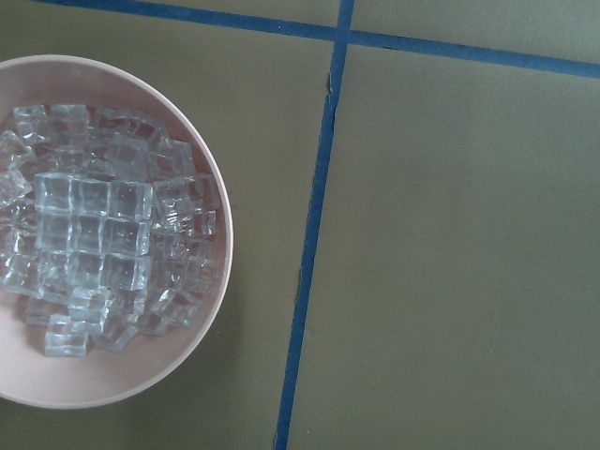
Prompt: Judging from the image, how far is point x=544, y=143 from point x=532, y=335, in centimetres? Tell me briefly.
Response: roughly 14.8 cm

Prompt: Where along the depth axis is the ice located at x=95, y=234, counting from the camera, in centimetres? Answer in a sentence.
Response: I'd say 28.4 cm.

Prompt: What depth does the camera see point x=532, y=335 at, in centimetres? Tell me briefly.
Response: Somewhere near 33.8 cm.

